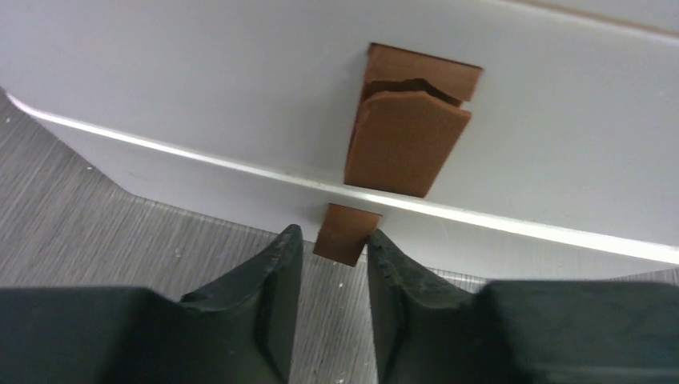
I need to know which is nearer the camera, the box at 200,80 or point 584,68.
point 584,68
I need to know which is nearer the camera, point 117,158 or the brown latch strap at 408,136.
the brown latch strap at 408,136
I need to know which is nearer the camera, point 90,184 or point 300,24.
point 300,24
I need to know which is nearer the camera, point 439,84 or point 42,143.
point 439,84
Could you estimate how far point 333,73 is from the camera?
7.4 centimeters
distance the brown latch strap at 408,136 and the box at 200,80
5.2 centimeters
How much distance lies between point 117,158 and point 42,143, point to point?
9.8 centimeters
